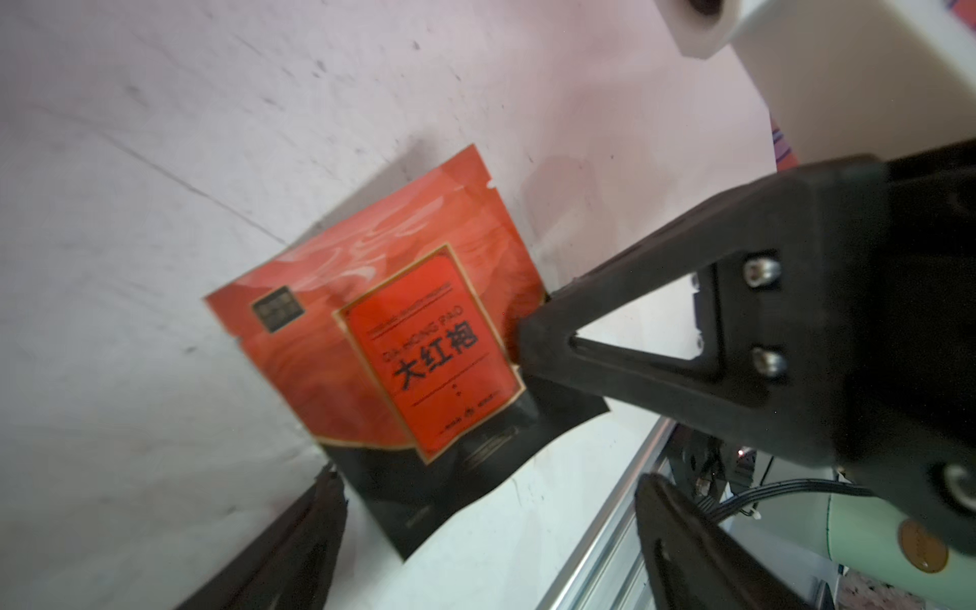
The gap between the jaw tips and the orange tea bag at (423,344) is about 4.3 cm.
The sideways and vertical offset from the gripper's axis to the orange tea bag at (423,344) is 2.0 cm to the left and 3.1 cm up.
